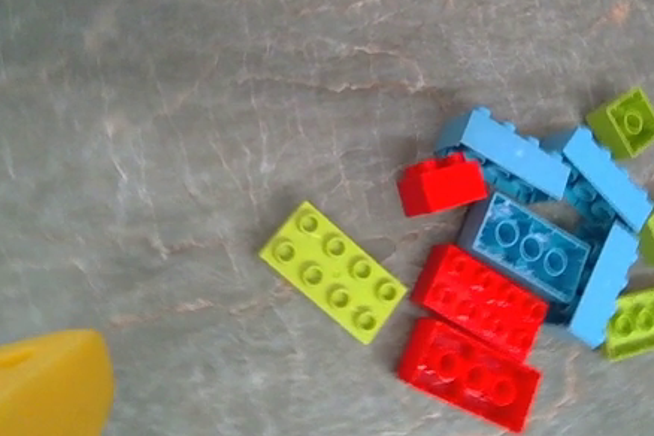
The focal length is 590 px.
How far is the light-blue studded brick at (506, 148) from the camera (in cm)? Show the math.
Actual size ≈ 6.7 cm
Opposite edges: (447, 125), (567, 173)
Size in the image = √((567 − 447)² + (173 − 125)²) = 129 px
Depth = focal length × actual size / size in the image = 590 × 6.7 / 129 = 30.6 cm
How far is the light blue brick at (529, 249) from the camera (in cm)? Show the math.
Actual size ≈ 6.8 cm
Opposite edges: (467, 213), (579, 279)
Size in the image = √((579 − 467)² + (279 − 213)²) = 130 px
Depth = focal length × actual size / size in the image = 590 × 6.8 / 130 = 30.9 cm
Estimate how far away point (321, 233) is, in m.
0.264
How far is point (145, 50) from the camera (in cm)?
26.8
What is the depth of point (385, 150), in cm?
30.3
